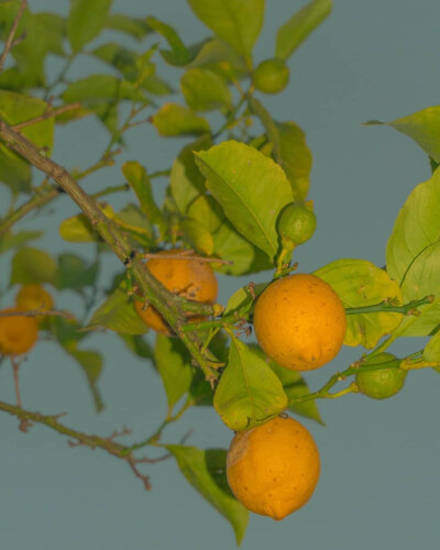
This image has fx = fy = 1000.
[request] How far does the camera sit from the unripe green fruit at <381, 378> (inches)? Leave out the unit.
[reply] 26.9
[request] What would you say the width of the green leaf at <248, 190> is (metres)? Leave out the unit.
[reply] 0.050
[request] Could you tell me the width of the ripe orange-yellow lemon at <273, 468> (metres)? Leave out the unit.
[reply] 0.064
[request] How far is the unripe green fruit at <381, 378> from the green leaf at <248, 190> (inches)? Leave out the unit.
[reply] 6.3
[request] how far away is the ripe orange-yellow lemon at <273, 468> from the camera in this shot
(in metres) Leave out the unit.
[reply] 0.672
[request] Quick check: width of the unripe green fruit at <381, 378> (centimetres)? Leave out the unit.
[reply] 3.0
